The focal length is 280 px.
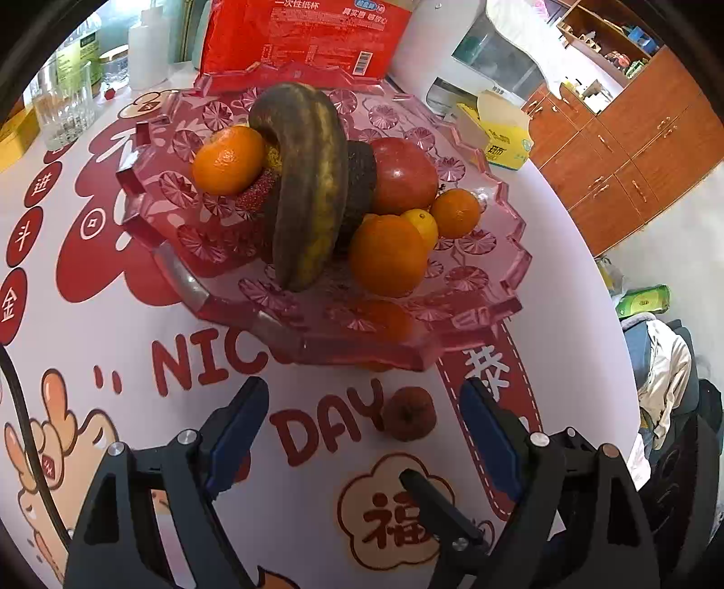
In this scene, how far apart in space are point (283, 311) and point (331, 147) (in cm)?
6.9

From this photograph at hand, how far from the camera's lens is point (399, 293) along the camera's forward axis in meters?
0.15

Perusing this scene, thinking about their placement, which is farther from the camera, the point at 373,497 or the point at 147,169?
the point at 373,497

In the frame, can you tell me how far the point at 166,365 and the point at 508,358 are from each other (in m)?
0.26

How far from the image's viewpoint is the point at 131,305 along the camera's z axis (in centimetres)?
12.7

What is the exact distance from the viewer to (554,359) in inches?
9.79

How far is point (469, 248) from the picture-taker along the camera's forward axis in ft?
0.63

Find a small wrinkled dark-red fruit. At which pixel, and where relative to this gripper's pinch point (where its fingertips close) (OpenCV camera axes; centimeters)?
(410, 413), offset (2.8, 2.3, 1.3)

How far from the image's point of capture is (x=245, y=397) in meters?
0.09

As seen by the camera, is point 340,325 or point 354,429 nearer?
point 340,325

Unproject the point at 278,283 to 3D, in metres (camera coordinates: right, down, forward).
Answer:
(-0.038, -0.011, 0.126)

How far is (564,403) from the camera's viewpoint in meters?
0.23

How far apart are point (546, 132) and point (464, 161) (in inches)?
73.36

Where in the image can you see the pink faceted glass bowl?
(480, 290)

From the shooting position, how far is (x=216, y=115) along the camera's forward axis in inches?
5.86

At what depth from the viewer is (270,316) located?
0.09 m

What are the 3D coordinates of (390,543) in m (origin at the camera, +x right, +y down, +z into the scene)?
(0.019, 0.148, 0.128)

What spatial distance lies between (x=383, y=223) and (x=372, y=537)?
183 millimetres

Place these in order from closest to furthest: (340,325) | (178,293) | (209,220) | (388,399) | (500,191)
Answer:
(178,293), (340,325), (209,220), (388,399), (500,191)
